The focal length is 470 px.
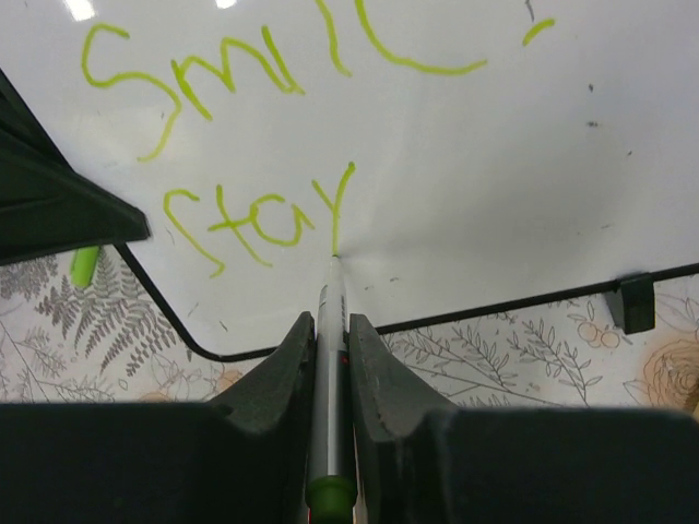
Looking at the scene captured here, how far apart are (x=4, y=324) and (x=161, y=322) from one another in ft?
0.45

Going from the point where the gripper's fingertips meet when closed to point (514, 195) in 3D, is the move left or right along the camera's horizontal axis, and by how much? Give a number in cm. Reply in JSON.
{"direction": "right", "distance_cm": 7.4}

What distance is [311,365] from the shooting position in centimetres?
11.0

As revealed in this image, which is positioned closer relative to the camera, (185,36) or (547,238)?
(185,36)

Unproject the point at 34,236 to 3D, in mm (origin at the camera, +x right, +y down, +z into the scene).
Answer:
(-143, -12, 209)

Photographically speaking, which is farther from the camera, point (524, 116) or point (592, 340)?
point (592, 340)

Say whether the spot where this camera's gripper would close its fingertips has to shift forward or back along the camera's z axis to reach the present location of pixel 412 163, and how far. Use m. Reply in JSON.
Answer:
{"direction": "forward", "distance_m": 0.048}

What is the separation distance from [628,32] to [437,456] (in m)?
0.18

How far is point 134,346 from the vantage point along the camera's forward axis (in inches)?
11.93

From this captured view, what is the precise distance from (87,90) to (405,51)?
0.12 metres

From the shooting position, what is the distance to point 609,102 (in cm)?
17.7

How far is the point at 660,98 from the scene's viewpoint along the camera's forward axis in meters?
0.18

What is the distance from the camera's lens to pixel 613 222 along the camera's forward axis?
0.669ft

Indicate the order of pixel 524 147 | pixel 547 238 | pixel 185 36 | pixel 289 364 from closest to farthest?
pixel 289 364 < pixel 185 36 < pixel 524 147 < pixel 547 238

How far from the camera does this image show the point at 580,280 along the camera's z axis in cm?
22.0

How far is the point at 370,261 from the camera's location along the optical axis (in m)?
0.23

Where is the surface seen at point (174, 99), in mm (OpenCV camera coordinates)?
(-69, -64, 185)

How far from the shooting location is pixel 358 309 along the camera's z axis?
24.3cm

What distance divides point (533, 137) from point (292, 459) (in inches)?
6.45

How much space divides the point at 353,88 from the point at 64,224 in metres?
0.14

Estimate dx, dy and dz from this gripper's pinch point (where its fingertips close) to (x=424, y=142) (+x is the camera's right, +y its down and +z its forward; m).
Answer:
(0.035, -0.068, 0.042)

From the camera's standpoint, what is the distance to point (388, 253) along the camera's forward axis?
222 mm

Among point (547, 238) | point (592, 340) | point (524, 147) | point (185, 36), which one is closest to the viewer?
point (185, 36)

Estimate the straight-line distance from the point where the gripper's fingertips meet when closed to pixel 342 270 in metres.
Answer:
0.07

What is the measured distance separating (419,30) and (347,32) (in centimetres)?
2.5

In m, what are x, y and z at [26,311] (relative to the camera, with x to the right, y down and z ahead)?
(-0.237, 0.036, 0.337)

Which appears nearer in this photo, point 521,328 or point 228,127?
point 228,127
